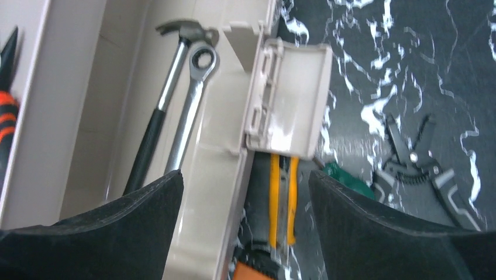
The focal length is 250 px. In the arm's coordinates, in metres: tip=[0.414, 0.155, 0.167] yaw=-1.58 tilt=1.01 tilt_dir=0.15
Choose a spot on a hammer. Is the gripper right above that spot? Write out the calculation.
Hammer: at (190, 29)
Spot straight below the gripper: (269, 172)
Gap right in the picture: about -0.094 m
Gap up in the picture: about 0.175 m
Picture right, in the arm's axes = (cos(yaw), sin(yaw)) = (cos(-1.58), sin(-1.58)) = (-0.009, -1.000)
Picture up, in the arm's axes = (-sin(yaw), cos(yaw)) = (1.000, -0.009)
Move = gap right * picture right + gap up * picture up = -0.094 * (-0.009, -1.000) + 0.175 * (1.000, -0.009) = (0.176, 0.092) m
Target = tip + move = (0.414, 0.155) + (0.176, 0.092) = (0.590, 0.247) m
Distance to move = sqrt(0.176^2 + 0.092^2) = 0.199 m
Lined up (within 0.02 m)? 0.199 >= 0.02, so no
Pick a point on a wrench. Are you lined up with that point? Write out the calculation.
Wrench: at (200, 72)
Spot straight below the gripper: (269, 172)
Gap right in the picture: about -0.082 m
Gap up in the picture: about 0.121 m
Picture right, in the arm's axes = (cos(yaw), sin(yaw)) = (cos(-1.58), sin(-1.58)) = (-0.009, -1.000)
Picture up, in the arm's axes = (-sin(yaw), cos(yaw)) = (1.000, -0.009)
Move = gap right * picture right + gap up * picture up = -0.082 * (-0.009, -1.000) + 0.121 * (1.000, -0.009) = (0.122, 0.081) m
Target = tip + move = (0.414, 0.155) + (0.122, 0.081) = (0.536, 0.236) m
Distance to move = sqrt(0.122^2 + 0.081^2) = 0.146 m
Lined up (within 0.02 m)? 0.146 >= 0.02, so no
